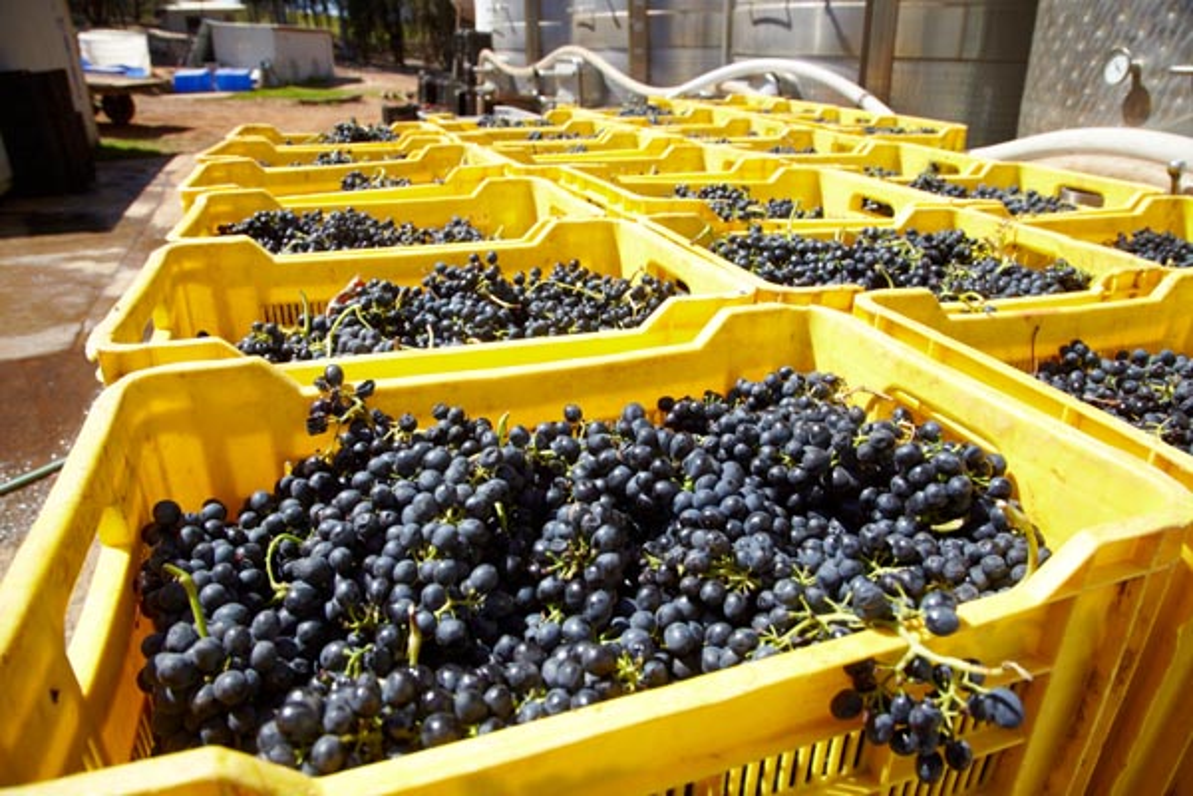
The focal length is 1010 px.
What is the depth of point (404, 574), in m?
0.558
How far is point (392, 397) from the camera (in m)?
0.653
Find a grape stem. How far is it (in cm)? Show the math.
Position in the image: (951, 661)
Opposite edges: (895, 631), (1030, 677)
Size in pixels = √((1030 - 895)² + (677 - 631)²) = 143 px
Real size ≈ 7.1 cm
Distance = focal length × real size / size in pixels = 1010 × 7.1 / 143 = 50.1 cm
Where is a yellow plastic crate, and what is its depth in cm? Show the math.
Position in the image: (279, 297)
Opposite edges: (88, 339), (738, 279)
Size in pixels = √((738 - 88)² + (339 - 279)²) = 653 px
Real size ≈ 52.5 cm
Distance = focal length × real size / size in pixels = 1010 × 52.5 / 653 = 81.2 cm
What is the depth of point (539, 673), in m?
0.535
